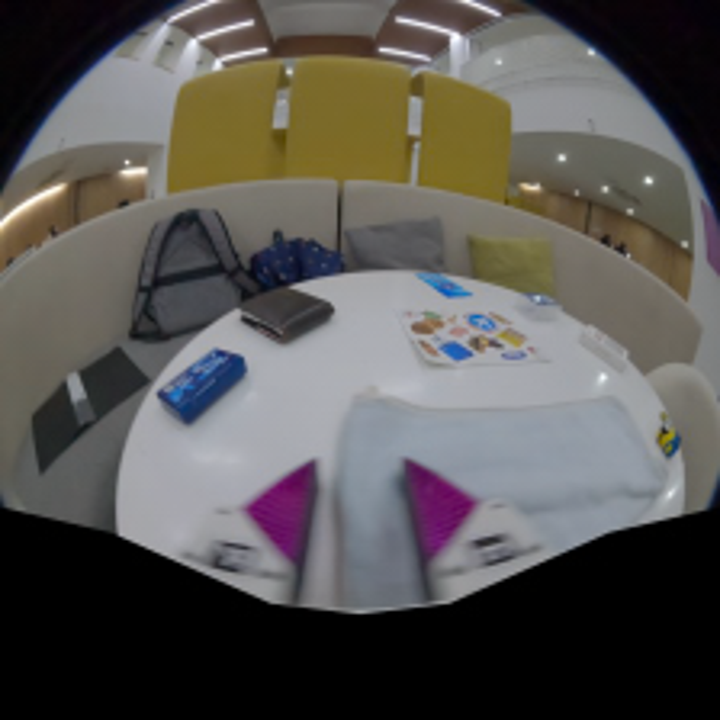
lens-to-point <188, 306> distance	0.792 meters
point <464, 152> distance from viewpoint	1.081 meters
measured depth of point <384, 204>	1.085 meters
